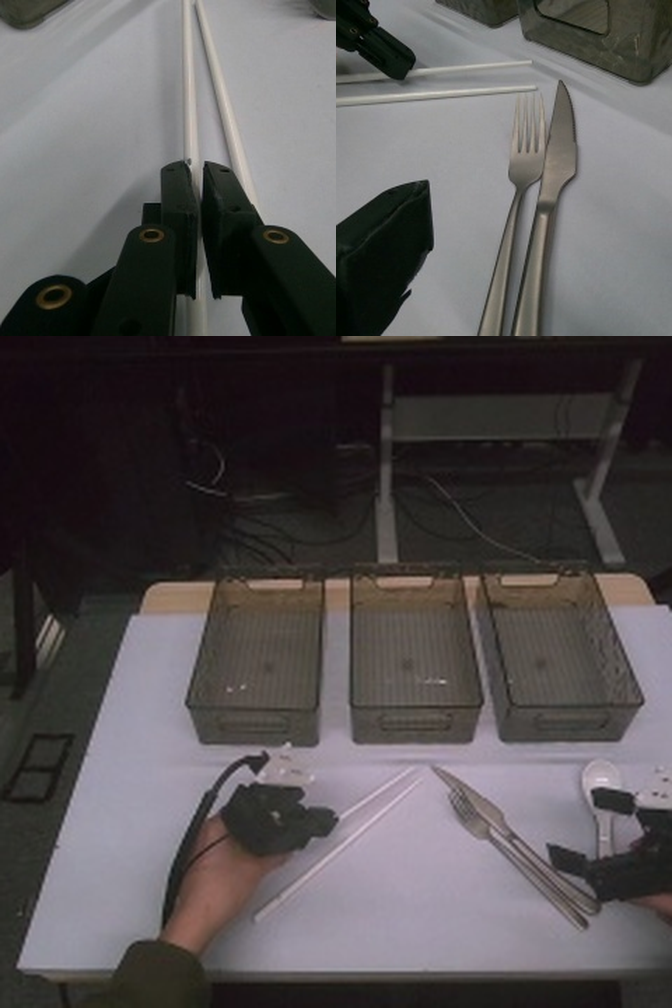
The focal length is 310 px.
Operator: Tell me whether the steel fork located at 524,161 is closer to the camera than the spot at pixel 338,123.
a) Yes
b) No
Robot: a) Yes
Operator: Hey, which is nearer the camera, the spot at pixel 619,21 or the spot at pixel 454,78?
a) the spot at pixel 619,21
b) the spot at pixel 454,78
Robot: a) the spot at pixel 619,21
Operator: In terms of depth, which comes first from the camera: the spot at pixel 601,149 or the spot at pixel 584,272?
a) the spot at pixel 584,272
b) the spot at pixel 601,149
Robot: a) the spot at pixel 584,272
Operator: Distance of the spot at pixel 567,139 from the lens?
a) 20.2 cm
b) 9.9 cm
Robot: a) 20.2 cm
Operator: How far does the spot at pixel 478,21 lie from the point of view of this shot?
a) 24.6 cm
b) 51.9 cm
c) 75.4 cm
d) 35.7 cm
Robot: d) 35.7 cm
